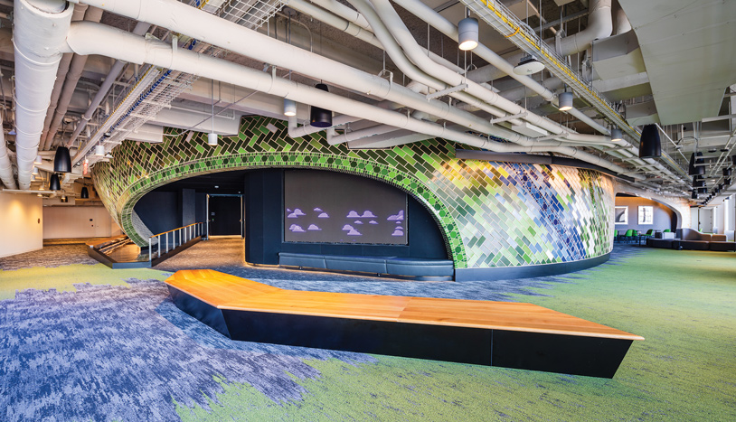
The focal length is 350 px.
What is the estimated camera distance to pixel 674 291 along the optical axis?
269 inches

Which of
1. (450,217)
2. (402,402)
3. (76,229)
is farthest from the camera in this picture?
(76,229)

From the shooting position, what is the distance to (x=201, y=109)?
7.28 m

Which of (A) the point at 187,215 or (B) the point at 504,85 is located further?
(A) the point at 187,215

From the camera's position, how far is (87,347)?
12.4 ft

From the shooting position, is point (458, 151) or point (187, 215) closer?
point (458, 151)

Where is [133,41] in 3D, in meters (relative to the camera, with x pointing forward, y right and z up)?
(2.86, -1.89, 1.37)

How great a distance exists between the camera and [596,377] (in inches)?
119

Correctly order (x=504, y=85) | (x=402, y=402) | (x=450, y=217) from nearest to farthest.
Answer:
(x=402, y=402)
(x=504, y=85)
(x=450, y=217)

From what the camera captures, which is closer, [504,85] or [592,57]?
[592,57]

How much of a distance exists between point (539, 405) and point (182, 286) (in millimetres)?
4281

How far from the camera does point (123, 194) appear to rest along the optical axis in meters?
11.0

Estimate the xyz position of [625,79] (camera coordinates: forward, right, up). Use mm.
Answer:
(4441, 3218, 1640)

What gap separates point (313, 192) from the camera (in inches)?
359

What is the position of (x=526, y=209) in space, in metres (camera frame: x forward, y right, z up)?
(8.27, 3.70, 0.04)

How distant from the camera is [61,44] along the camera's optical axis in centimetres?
249

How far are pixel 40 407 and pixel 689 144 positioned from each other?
35.5ft

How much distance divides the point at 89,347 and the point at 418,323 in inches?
137

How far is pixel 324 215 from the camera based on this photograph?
29.6 feet

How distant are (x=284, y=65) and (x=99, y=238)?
84.7ft

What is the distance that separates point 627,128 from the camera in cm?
591

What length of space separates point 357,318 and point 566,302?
13.5 ft

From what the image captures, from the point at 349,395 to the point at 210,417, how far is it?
0.98 meters
